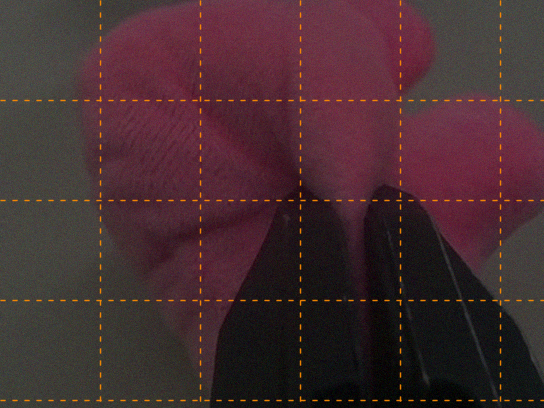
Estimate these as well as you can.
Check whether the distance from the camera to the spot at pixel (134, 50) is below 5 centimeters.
no
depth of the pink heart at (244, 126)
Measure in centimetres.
about 9.4 centimeters
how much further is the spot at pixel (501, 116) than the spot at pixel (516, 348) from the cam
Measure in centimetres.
about 4.4 centimeters
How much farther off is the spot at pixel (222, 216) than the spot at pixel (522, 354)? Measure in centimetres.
about 3.4 centimeters
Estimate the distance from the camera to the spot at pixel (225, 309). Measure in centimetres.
about 9.6 centimeters
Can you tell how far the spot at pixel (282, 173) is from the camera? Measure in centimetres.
about 9.3 centimeters
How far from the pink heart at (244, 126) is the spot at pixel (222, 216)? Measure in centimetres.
about 1.5 centimeters
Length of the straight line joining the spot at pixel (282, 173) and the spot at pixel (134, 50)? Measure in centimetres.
about 3.1 centimeters
